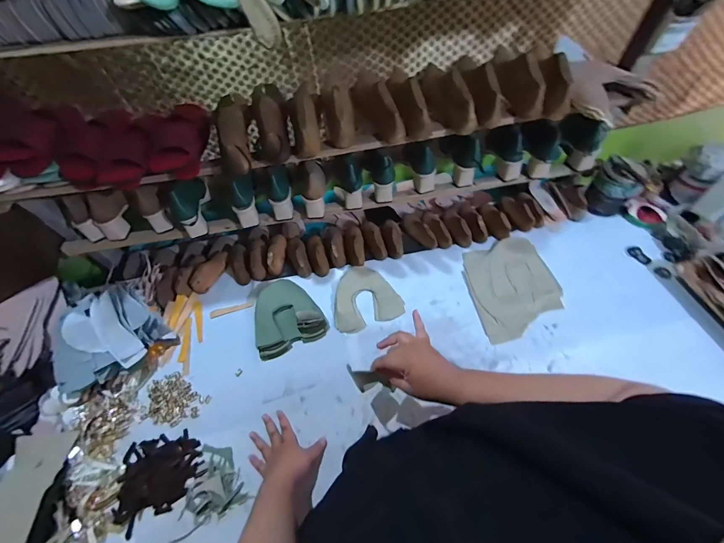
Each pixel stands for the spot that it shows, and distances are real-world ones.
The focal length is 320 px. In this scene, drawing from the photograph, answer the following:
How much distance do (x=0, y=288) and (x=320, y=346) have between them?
860mm

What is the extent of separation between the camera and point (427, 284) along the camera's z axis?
0.87 m

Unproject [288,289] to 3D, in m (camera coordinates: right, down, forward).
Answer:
(-0.189, 0.047, 0.835)

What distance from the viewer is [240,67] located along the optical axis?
87.0 centimetres

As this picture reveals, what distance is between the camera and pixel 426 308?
2.702 feet

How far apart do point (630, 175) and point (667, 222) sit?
0.18 m

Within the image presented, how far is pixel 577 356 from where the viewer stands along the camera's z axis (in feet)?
2.38

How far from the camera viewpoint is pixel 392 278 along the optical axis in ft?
2.87

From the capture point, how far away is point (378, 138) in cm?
72.1

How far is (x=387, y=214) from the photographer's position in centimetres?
116.5

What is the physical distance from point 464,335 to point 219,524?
0.63 m

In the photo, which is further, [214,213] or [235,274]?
[214,213]

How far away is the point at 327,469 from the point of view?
2.146 feet

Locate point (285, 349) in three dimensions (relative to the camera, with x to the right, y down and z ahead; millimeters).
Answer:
(-185, 189, 779)

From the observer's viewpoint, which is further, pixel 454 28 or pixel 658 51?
pixel 454 28

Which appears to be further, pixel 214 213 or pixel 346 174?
pixel 214 213

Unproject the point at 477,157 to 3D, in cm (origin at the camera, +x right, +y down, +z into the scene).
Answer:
(29.4, -29.1, 82.5)

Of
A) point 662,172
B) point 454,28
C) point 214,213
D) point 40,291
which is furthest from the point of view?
point 214,213

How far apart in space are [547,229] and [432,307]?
41.5 cm

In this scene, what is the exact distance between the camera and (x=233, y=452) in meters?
0.68

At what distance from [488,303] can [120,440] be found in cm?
89.5

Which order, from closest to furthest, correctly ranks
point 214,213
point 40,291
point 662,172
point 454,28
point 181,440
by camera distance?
1. point 181,440
2. point 40,291
3. point 454,28
4. point 662,172
5. point 214,213

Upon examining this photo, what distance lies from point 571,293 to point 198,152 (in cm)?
94.0
